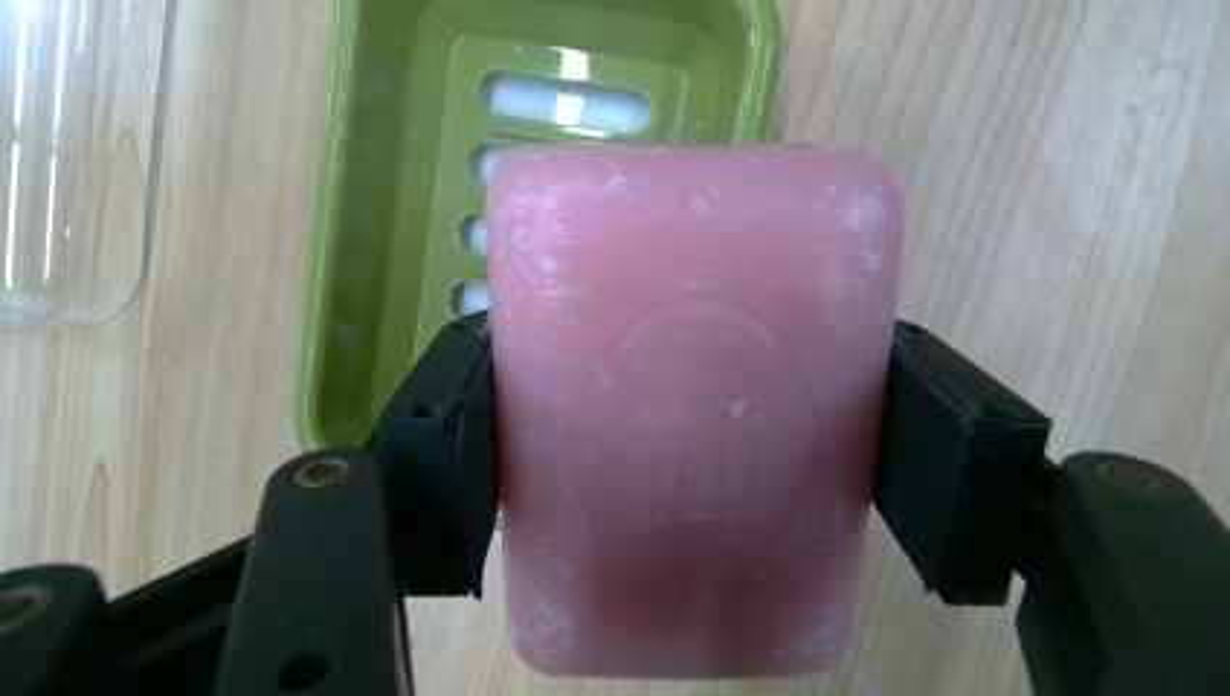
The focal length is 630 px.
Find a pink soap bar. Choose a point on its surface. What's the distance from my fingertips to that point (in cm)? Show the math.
Where the fingertips would meet: at (668, 390), depth ≈ 11.4 cm
Pink soap bar: at (694, 262), depth ≈ 6.5 cm
Forward = object depth - fingertip depth = 6.5 - 11.4 = -4.9 cm
Right of the fingertips ≈ -0.1 cm
Down from the fingertips ≈ -1.6 cm
Distance = √(forward² + right² + down²) = √((-4.9)² + (-0.1)² + (-1.6)²) = 5.2 cm
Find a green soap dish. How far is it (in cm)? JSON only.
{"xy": [468, 79], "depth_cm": 15.4}
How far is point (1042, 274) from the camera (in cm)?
15.7
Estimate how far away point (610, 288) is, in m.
0.066
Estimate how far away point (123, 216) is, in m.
0.179
